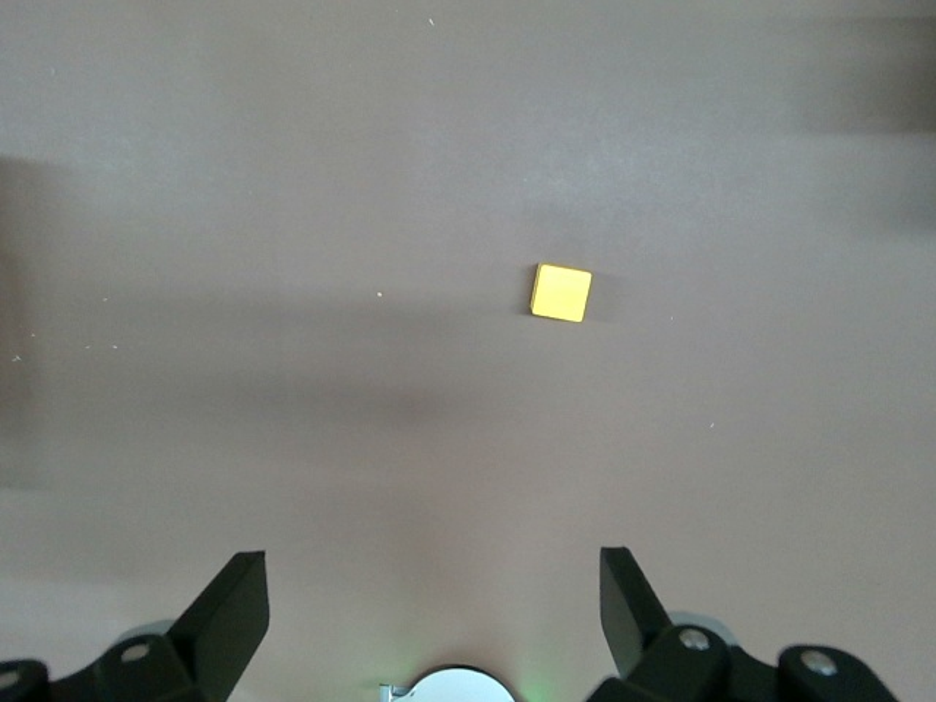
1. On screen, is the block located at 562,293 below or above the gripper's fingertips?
above
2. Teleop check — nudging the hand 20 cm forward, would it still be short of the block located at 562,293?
yes
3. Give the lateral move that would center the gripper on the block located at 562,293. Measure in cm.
right: 10.2 cm
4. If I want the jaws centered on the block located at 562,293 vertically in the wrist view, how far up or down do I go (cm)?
up: 7.3 cm
